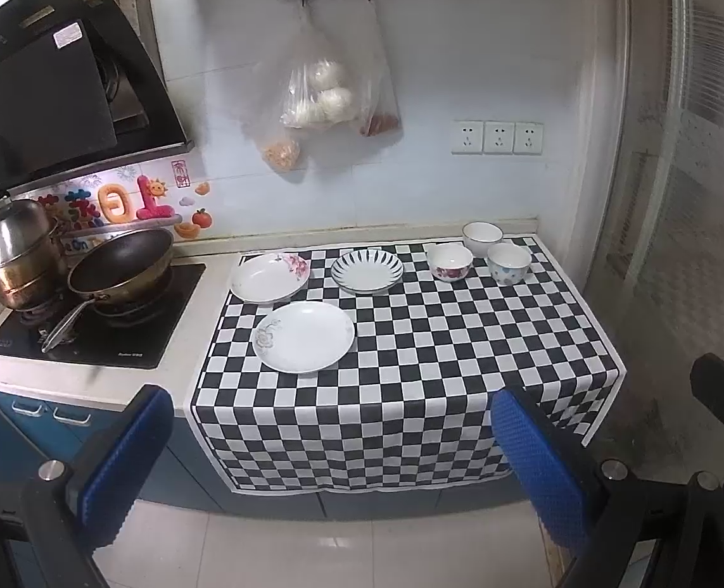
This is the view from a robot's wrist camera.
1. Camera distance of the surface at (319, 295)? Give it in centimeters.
90.8
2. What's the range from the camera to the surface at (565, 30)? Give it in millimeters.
708
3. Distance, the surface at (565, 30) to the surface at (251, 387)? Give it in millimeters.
1101
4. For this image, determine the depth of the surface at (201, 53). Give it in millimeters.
736
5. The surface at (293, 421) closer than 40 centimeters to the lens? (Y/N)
N
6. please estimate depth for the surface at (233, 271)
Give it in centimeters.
101.1
